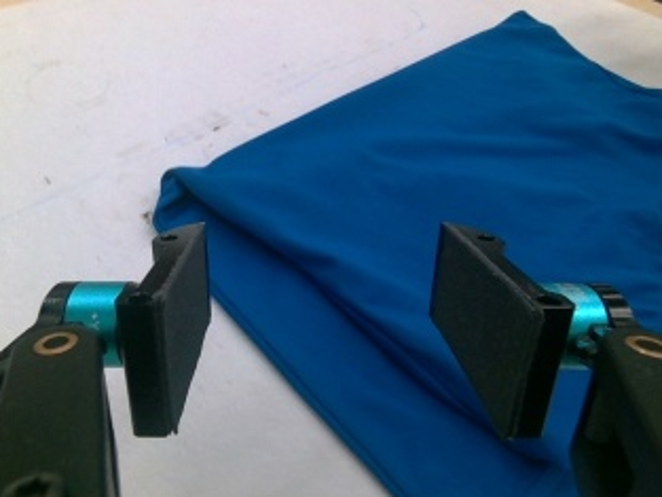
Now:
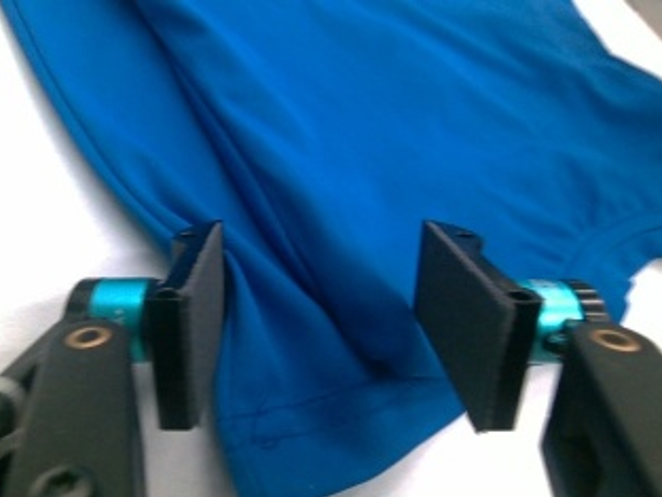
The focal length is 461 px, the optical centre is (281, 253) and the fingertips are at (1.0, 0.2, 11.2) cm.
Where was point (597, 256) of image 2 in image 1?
out of view
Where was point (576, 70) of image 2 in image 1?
[608, 123]
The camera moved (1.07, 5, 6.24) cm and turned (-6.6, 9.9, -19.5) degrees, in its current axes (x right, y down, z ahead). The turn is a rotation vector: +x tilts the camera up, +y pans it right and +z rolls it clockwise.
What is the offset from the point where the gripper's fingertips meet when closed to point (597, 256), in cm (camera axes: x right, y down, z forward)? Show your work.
In image 1: out of view, so can't triangulate
Depth ≈ 17.8 cm
Right of the camera = (x - centre x) × depth / focal length = (597 - 281) × 17.8 / 461 = 12.2 cm
Down from the camera = (y - centre y) × depth / focal length = (256 - 253) × 17.8 / 461 = 0.1 cm
From the fingertips = (right, down, depth) - fingertips = (12.2, 0.1, 17.8) - (1.0, 0.2, 11.2) = (11.2, -0.1, 6.6) cm
Would the fingertips close on that exact spot? no
